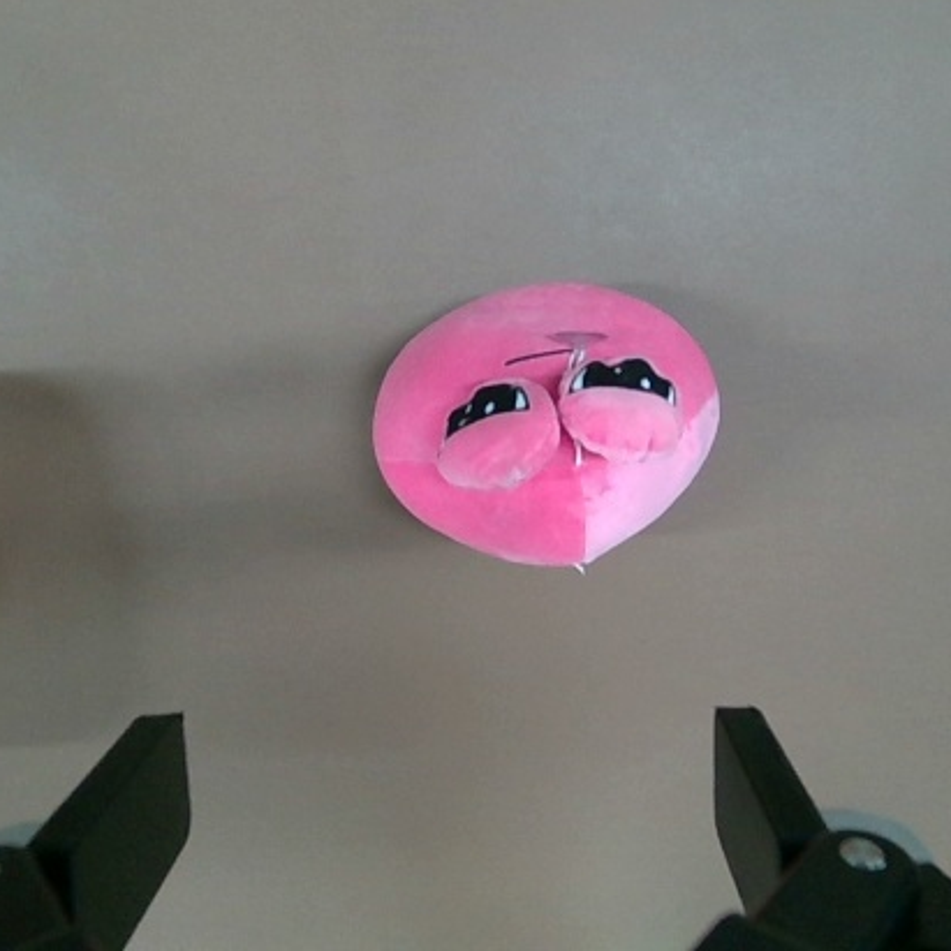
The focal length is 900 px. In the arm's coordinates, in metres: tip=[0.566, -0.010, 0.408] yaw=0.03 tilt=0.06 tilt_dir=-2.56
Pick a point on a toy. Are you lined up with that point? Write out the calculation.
Toy: at (544, 417)
Where the gripper would land: (509, 463)
Offset right in the image ≈ 0.016 m
Offset up in the image ≈ 0.017 m
Image right, in the arm's axes = (cos(yaw), sin(yaw)) = (cos(0.03), sin(0.03)) = (1.000, 0.030)
Image up, in the arm's axes = (-sin(yaw), cos(yaw)) = (-0.030, 1.000)
Move = offset right × image right + offset up × image up = 0.016 × (1.000, 0.030) + 0.017 × (-0.030, 1.000) = (0.015, 0.017) m
New position = tip + move = (0.566, -0.010) + (0.015, 0.017) = (0.581, 0.007) m
Distance to move = √(0.015² + 0.017²) = 0.023 m
Lined up (within 0.02 m)? 0.023 ≥ 0.02, so no
